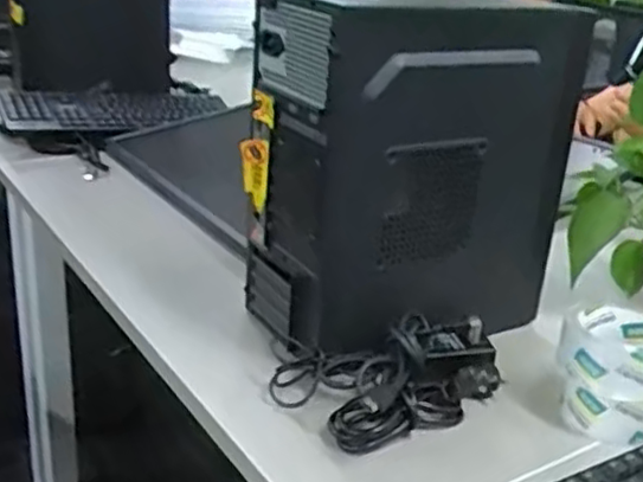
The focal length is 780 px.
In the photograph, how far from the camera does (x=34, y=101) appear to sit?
1.35m

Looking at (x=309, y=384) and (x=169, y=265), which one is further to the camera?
(x=169, y=265)

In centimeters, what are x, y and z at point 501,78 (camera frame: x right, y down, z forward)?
(17.1, -15.5, 74.6)

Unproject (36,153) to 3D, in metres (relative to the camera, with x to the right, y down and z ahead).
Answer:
(-0.466, -0.143, 1.280)

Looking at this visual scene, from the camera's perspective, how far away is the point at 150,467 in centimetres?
169.0

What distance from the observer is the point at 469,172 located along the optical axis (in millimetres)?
753

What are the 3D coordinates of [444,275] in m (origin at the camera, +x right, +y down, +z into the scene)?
(0.124, 0.035, 0.788)

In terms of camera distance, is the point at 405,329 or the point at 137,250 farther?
the point at 137,250

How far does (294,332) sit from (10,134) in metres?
0.82

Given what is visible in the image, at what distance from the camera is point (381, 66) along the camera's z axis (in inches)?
26.35

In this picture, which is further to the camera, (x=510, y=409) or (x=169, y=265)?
(x=169, y=265)

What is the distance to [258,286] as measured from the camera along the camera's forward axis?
2.831ft

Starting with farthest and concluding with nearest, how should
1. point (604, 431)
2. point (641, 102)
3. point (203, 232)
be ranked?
point (203, 232) > point (641, 102) > point (604, 431)

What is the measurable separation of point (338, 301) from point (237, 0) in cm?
182.8

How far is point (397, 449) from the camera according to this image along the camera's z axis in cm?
67.5

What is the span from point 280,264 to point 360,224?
0.11 m

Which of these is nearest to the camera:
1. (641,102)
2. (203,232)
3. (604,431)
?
(604,431)

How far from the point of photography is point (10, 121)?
4.363 feet

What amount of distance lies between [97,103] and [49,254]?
33.8cm

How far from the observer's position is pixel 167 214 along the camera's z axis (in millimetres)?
1275

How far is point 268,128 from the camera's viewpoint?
0.79m

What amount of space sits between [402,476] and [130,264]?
84.8 cm

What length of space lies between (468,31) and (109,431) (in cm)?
127.2
